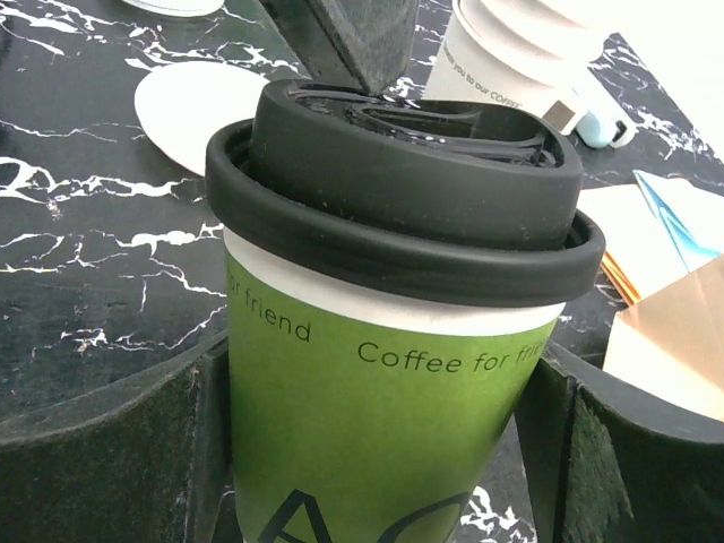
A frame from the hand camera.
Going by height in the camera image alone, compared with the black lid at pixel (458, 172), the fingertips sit lower.
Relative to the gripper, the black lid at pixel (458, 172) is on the right.
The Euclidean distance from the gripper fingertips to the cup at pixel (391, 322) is 69 millimetres.
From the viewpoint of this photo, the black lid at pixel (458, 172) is 75 millimetres away.
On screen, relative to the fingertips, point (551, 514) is lower.
